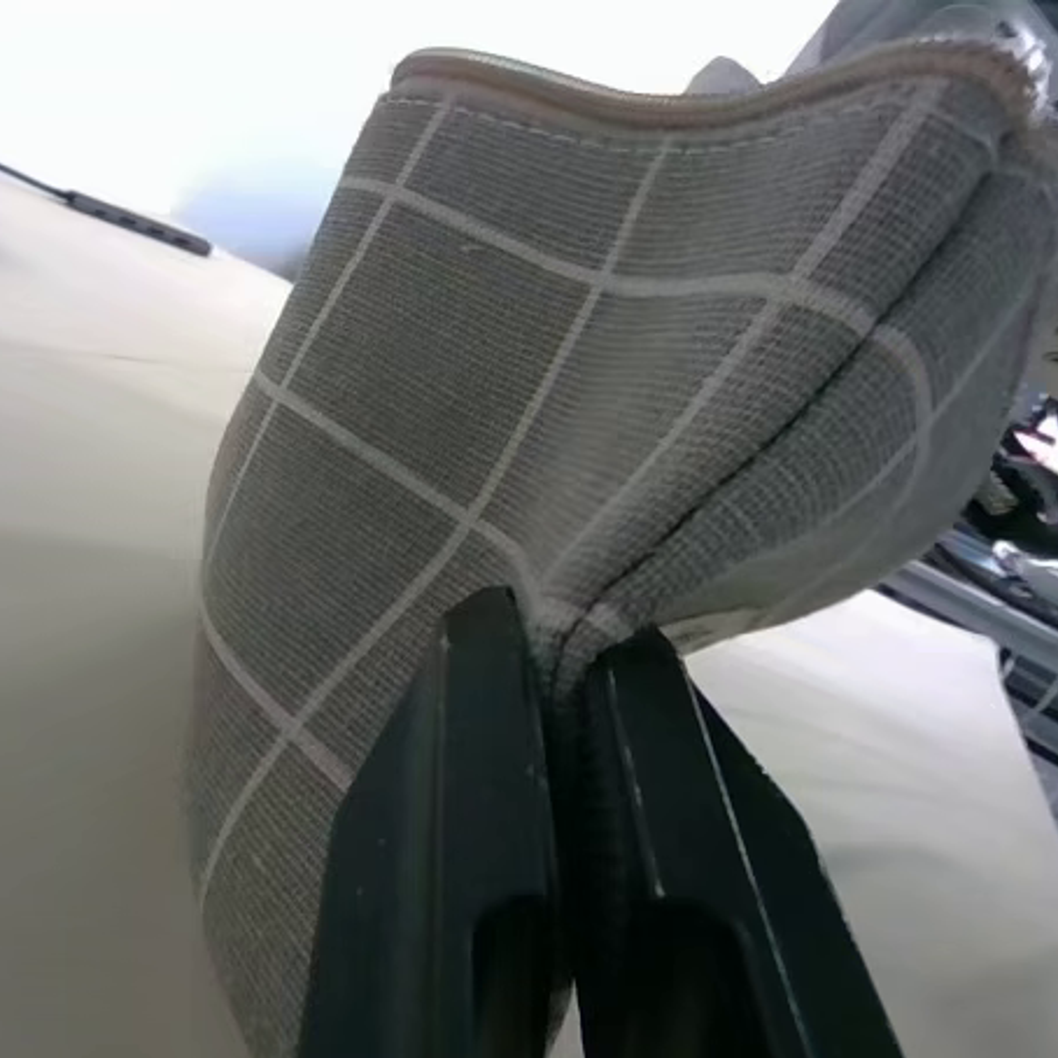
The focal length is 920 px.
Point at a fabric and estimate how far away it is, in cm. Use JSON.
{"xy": [679, 374], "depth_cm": 8.9}
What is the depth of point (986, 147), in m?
0.085
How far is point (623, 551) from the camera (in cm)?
8.0
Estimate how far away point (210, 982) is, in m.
0.105
